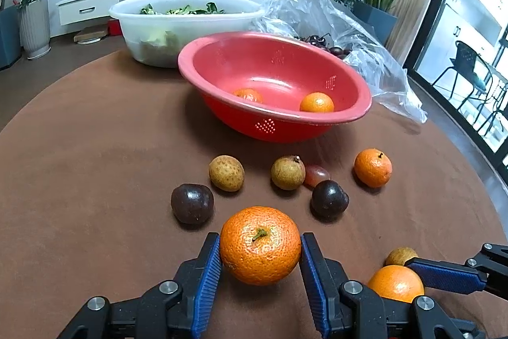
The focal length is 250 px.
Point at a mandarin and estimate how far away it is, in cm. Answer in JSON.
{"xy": [261, 244], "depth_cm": 10.4}
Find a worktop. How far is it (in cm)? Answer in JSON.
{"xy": [67, 177], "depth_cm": 16.2}
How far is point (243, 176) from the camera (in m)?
0.183
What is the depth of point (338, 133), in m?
0.268
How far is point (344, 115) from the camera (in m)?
0.181
